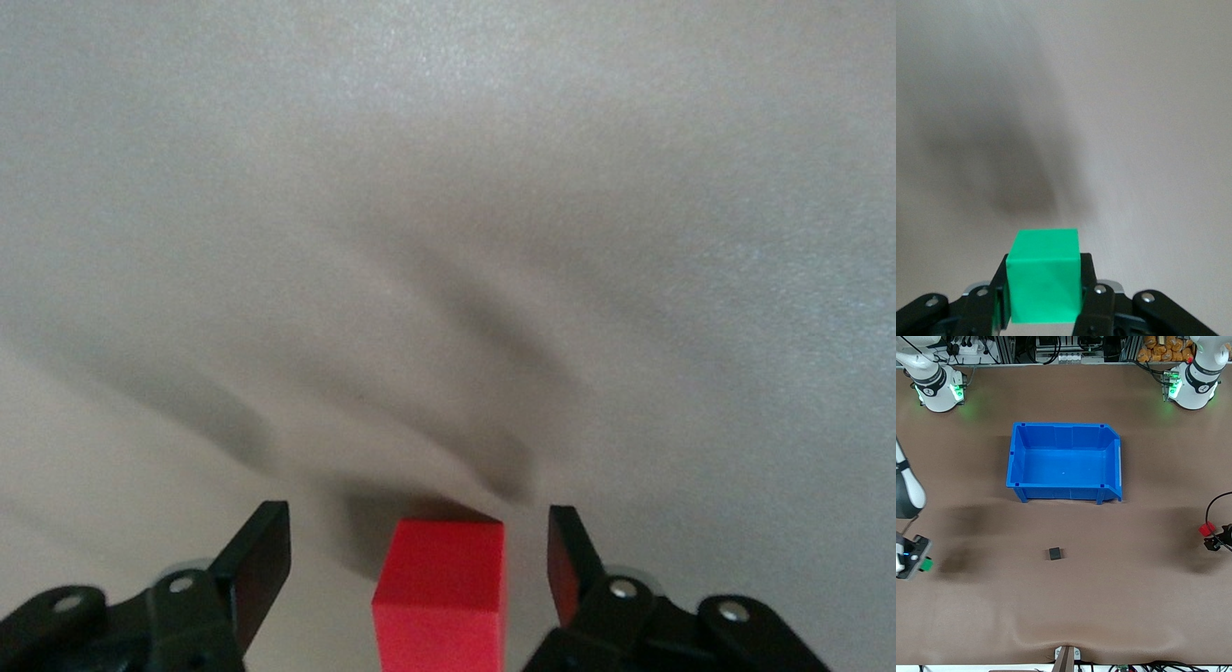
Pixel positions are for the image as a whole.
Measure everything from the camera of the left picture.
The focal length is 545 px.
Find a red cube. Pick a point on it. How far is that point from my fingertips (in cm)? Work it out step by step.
Where the fingertips would meet: pixel (418, 547), depth ~ 16.4 cm
Red cube: pixel (441, 595), depth ~ 13.5 cm
Ahead = object depth - fingertip depth = 13.5 - 16.4 = -2.9 cm
Right of the fingertips ~ 0.8 cm
Down from the fingertips ~ 0.1 cm
Distance = sqrt(ahead**2 + right**2 + down**2) = sqrt((-2.9)**2 + 0.8**2 + 0.1**2) = 3.0 cm
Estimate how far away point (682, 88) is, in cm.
11.1
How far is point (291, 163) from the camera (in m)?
0.129
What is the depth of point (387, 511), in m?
0.164
